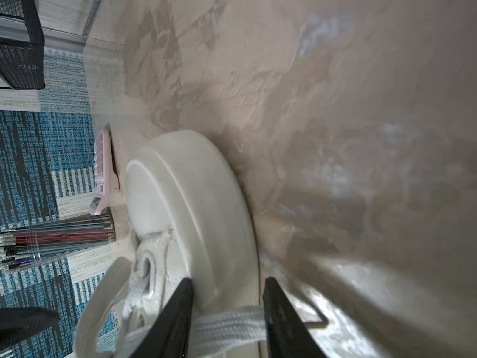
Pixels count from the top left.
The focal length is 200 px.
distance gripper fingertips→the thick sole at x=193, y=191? Looks like 4.7 centimeters.
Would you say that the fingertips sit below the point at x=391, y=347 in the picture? No.
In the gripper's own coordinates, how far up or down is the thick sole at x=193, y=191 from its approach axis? It's 3.6 centimeters up in the gripper's frame.
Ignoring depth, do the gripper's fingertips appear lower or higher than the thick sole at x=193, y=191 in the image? In the image, the gripper's fingertips appear lower than the thick sole at x=193, y=191.
